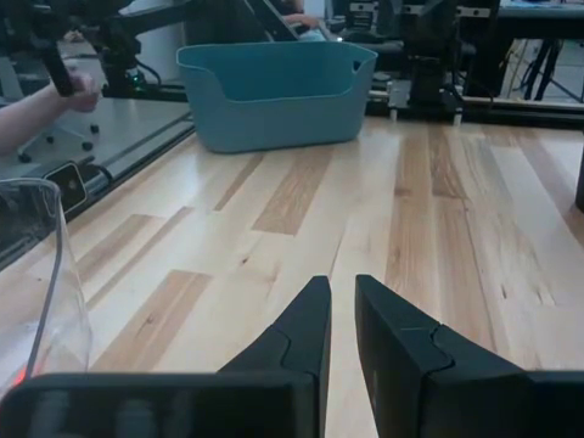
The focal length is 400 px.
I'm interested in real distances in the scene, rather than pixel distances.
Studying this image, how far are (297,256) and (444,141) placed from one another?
1.180ft

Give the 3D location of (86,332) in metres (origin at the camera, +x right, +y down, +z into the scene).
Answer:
(-0.145, 0.080, 0.281)

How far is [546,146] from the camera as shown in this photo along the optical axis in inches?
22.55

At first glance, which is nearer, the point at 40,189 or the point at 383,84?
the point at 40,189

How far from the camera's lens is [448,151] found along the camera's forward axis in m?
0.558

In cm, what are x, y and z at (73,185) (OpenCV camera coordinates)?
(-22.3, -3.4, 40.9)

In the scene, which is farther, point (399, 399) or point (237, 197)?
point (237, 197)

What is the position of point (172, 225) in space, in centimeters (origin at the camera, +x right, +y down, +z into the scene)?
(-12.0, 0.7, 40.1)

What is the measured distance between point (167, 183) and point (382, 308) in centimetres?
44.3

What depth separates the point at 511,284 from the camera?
0.317 metres

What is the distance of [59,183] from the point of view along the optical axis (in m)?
0.393

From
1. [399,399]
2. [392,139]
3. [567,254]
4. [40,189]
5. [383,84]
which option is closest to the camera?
[399,399]

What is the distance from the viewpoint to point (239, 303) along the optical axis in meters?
0.305

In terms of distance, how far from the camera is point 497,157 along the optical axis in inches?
21.24

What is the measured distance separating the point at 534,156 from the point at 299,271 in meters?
0.415

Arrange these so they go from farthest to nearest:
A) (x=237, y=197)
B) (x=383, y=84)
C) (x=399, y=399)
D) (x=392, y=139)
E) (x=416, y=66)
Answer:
(x=383, y=84)
(x=416, y=66)
(x=392, y=139)
(x=237, y=197)
(x=399, y=399)

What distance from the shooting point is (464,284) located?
1.048 feet

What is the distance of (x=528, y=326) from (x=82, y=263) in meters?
0.365

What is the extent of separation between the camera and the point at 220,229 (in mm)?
396

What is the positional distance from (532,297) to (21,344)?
37.7 centimetres

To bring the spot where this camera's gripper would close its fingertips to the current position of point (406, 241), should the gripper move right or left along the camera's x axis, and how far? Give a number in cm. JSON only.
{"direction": "right", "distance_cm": 9.5}

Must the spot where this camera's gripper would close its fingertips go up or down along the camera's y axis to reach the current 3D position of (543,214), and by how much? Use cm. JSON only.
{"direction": "up", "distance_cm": 2.4}

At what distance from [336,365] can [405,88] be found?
0.594 meters

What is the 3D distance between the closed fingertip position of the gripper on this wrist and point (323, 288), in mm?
18

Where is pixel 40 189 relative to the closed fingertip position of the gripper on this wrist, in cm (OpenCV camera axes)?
(-17.0, -3.8, 14.0)

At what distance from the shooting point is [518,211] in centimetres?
41.7

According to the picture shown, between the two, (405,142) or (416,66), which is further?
(416,66)
